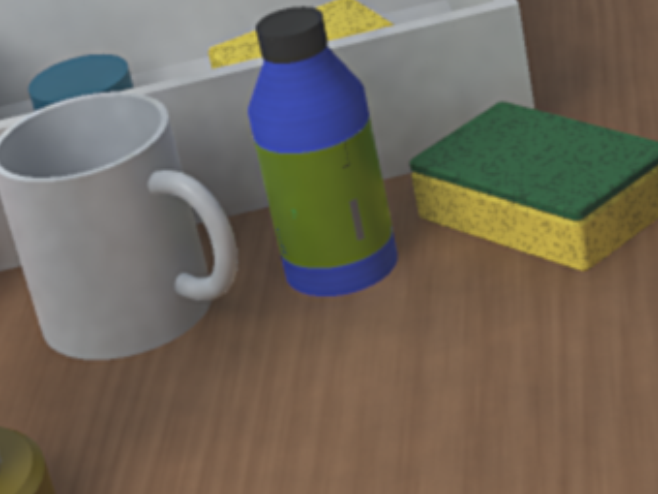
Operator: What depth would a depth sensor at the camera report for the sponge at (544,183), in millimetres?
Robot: 911 millimetres.
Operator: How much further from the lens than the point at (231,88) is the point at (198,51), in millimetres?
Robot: 195 millimetres.
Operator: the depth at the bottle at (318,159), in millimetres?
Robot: 888 millimetres.
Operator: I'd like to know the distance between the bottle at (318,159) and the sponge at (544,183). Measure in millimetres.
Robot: 103 millimetres.
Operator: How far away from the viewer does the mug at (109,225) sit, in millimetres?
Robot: 880 millimetres.
